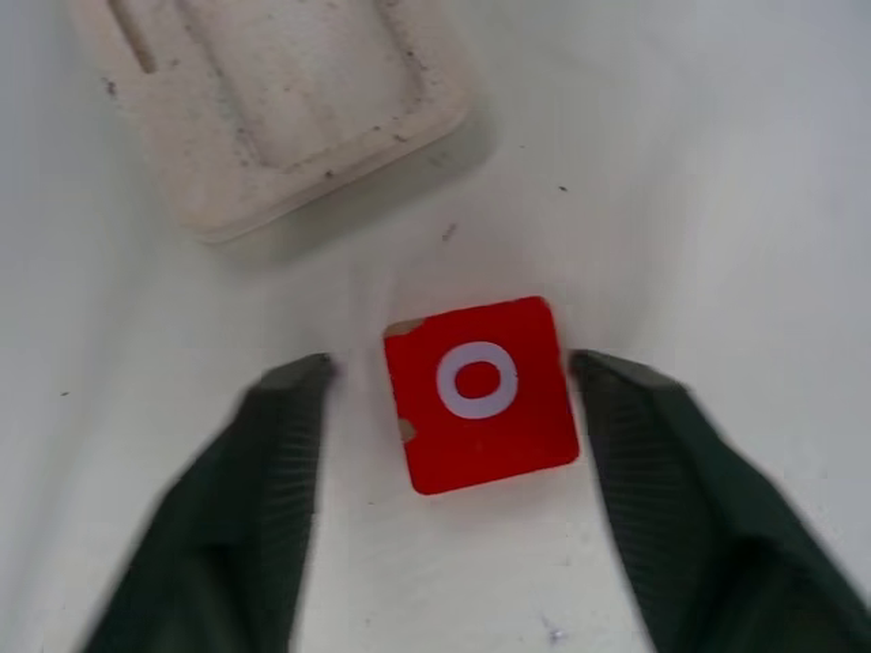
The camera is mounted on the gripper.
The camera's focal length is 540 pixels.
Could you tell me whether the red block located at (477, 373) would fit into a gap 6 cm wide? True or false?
True.
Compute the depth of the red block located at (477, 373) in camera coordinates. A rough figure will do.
About 10 cm.
